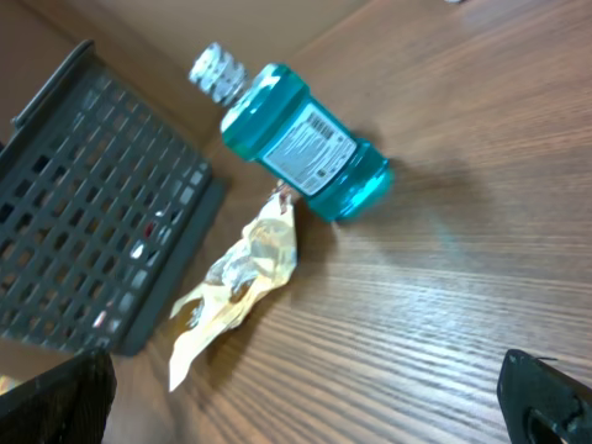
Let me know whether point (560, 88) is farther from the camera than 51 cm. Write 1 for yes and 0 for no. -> 0
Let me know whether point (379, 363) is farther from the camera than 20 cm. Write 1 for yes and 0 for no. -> 1
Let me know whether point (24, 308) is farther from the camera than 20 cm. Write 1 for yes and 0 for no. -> 1
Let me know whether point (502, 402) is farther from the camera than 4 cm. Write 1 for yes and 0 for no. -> 1
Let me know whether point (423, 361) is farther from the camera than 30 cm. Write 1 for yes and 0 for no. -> 0
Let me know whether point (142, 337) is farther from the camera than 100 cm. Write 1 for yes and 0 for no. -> 0
